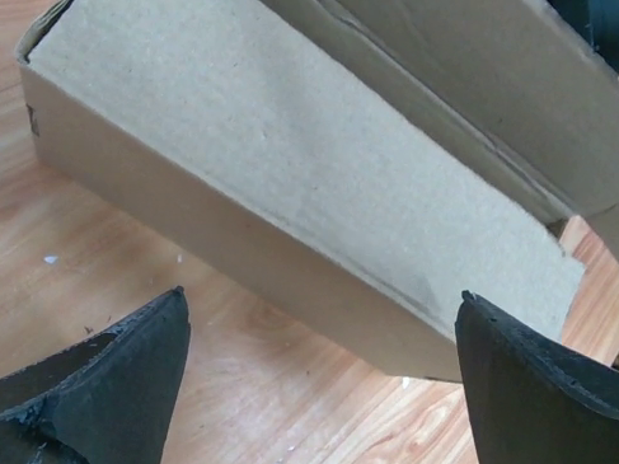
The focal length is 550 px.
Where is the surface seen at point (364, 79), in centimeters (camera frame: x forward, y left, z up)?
(17.2, -1.7, 4.8)

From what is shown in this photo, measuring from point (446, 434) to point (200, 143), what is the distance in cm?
20.1

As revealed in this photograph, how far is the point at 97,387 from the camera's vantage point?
89mm

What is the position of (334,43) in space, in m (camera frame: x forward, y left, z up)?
(0.166, -0.008, 0.057)

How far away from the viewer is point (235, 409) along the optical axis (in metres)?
0.22

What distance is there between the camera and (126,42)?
0.437 ft

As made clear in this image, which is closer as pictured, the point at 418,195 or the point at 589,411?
the point at 589,411

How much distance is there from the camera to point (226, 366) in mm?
225

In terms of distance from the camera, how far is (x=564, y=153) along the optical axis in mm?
171

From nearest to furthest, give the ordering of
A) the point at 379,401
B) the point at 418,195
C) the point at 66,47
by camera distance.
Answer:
the point at 66,47 → the point at 418,195 → the point at 379,401

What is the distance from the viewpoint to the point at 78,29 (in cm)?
13.0

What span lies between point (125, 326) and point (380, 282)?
0.07m

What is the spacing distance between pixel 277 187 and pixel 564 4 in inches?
3.99

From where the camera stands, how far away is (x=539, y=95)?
160 millimetres

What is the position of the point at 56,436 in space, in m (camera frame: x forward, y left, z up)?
(0.076, 0.035, -0.028)

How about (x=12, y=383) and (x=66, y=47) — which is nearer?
(x=12, y=383)

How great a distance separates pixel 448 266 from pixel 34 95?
123 millimetres

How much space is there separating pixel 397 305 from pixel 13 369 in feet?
0.44

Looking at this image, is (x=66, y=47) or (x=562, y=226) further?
(x=562, y=226)

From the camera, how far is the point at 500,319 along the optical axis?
0.12 m

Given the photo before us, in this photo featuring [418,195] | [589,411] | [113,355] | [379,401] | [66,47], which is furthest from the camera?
[379,401]

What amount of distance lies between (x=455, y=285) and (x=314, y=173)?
0.182 ft

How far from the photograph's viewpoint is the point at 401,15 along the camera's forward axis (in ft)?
0.51
